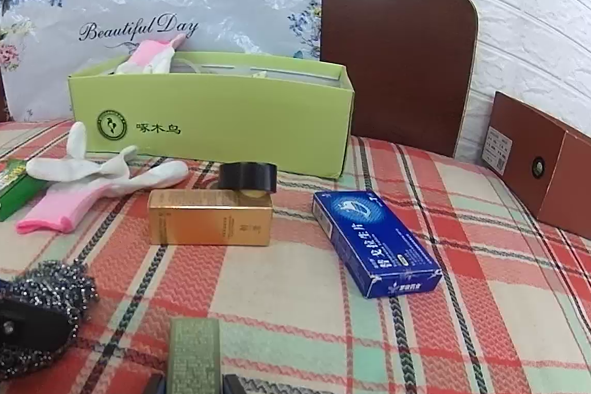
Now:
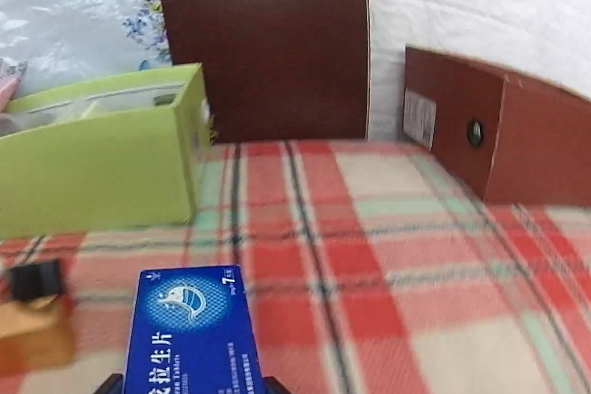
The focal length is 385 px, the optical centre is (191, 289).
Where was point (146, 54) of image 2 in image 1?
[301, 46]
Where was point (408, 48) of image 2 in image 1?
[498, 93]
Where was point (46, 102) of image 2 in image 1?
[212, 61]
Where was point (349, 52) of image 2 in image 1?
[454, 86]
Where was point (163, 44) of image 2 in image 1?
[316, 43]
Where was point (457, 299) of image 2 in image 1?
[515, 269]
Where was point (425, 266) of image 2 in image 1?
[495, 245]
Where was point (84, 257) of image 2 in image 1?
hidden
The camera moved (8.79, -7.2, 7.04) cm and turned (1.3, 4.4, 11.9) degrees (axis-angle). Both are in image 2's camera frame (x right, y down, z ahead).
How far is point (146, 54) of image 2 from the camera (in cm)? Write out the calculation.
In image 1: (301, 46)
Lens distortion: too large to triangulate
Depth by eye ≈ 34.0 cm
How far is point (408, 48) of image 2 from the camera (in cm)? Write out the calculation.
In image 1: (498, 93)
Lens distortion: too large to triangulate
Depth by eye ≈ 30.6 cm
